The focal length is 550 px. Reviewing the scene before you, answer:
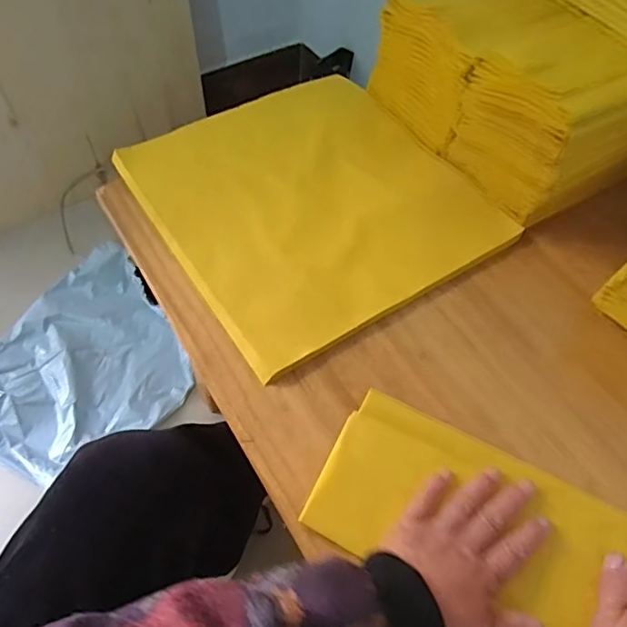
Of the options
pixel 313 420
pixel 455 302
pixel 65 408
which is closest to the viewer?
pixel 313 420

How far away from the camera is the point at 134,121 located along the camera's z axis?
1.097m

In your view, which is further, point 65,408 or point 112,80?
point 112,80

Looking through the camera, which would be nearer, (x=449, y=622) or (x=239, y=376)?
(x=449, y=622)

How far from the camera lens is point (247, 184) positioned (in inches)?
22.33

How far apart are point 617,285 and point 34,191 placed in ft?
3.384

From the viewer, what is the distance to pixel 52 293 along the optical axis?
1001 millimetres

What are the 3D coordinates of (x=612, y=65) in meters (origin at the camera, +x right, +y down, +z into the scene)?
(0.274, -0.227, 0.501)

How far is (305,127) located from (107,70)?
590 mm

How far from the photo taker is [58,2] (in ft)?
2.963

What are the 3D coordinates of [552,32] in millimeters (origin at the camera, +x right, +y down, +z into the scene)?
(242, -286, 555)

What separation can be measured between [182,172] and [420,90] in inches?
10.65

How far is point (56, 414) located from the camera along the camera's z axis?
90.6 centimetres

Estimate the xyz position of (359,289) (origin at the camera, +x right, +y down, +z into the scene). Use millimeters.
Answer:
(43, -22, 506)

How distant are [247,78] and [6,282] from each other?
2.296ft

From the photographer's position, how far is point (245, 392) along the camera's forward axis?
451 millimetres

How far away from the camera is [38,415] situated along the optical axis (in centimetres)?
90.4

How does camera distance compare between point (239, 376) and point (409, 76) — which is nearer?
point (239, 376)

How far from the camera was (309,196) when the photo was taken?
565 millimetres

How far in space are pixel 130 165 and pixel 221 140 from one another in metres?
0.101

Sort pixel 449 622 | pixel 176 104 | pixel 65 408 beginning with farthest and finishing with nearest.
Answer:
pixel 176 104 > pixel 65 408 > pixel 449 622

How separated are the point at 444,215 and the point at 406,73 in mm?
171

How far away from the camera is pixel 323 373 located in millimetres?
466
